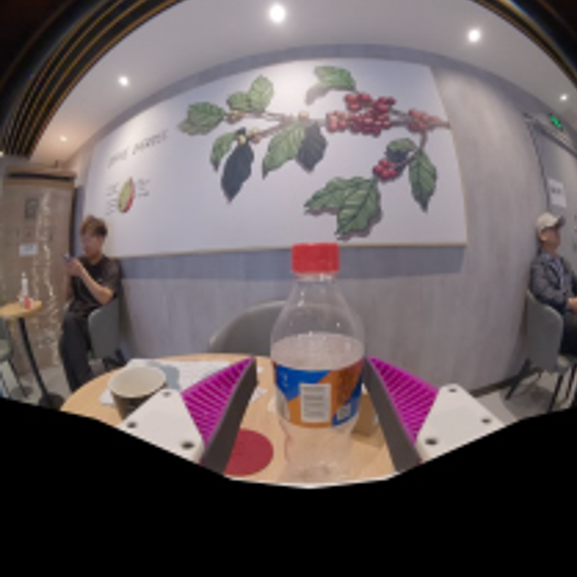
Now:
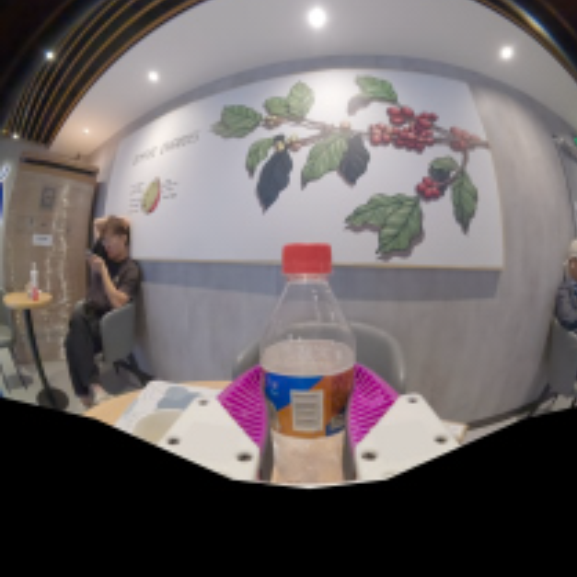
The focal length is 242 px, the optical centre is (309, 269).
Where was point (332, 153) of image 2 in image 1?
[291, 142]
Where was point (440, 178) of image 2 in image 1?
[397, 159]
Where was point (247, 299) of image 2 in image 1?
[219, 286]
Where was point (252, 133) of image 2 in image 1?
[216, 129]
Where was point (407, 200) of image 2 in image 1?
[364, 182]
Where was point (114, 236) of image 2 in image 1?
[94, 236]
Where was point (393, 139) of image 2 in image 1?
[349, 125]
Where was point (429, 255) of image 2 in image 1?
[388, 233]
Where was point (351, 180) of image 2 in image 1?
[310, 167]
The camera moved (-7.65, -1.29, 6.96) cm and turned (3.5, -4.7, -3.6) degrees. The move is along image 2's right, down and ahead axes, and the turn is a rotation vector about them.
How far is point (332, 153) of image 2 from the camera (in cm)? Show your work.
In image 1: (291, 142)
Lens distortion: too large to triangulate
Depth by eye ≈ 110.8 cm
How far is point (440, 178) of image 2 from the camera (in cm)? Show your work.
In image 1: (397, 159)
Lens distortion: too large to triangulate
Depth by eye ≈ 99.8 cm
